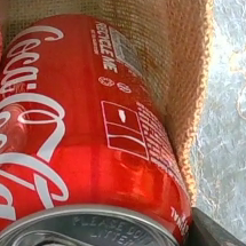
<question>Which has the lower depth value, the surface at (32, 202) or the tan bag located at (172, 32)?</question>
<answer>the surface at (32, 202)</answer>
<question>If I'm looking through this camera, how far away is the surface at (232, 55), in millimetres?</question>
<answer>302 millimetres</answer>
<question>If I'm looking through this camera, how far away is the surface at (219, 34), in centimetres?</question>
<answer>29.3 centimetres</answer>
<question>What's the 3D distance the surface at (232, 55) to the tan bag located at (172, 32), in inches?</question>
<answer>6.5 inches</answer>
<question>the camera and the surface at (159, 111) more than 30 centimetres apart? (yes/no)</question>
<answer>no</answer>
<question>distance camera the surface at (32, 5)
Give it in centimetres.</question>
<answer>25.5 centimetres</answer>
